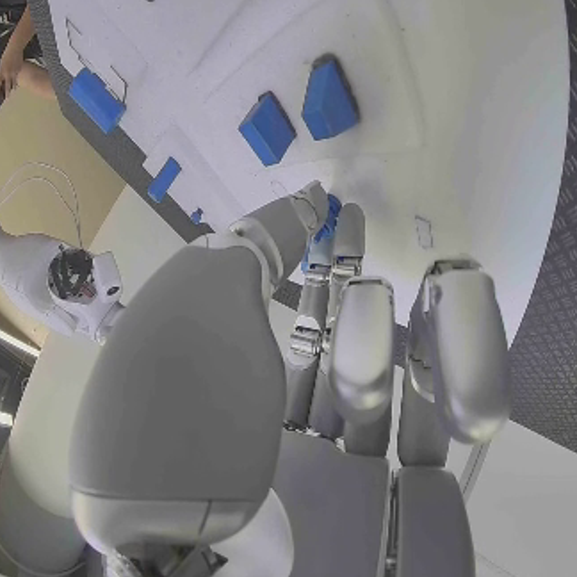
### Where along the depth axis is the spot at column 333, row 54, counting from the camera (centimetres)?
7.0 centimetres

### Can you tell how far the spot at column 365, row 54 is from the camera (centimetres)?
6.5 centimetres

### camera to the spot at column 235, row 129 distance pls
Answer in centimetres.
13.8 centimetres

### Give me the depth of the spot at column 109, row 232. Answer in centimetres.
164.2 centimetres

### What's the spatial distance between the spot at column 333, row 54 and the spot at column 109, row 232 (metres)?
2.187 metres

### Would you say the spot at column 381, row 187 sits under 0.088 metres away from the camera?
nope

